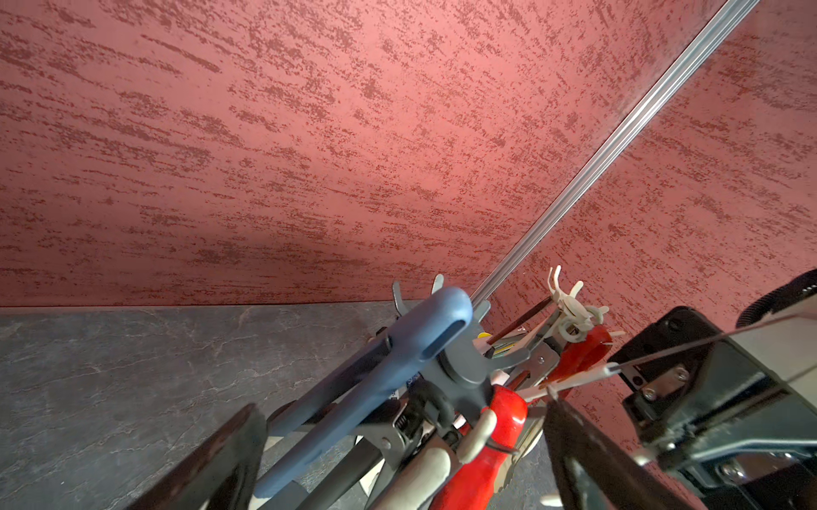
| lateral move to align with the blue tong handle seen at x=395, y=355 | 4 mm left |
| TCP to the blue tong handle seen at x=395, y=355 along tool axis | 26 mm |
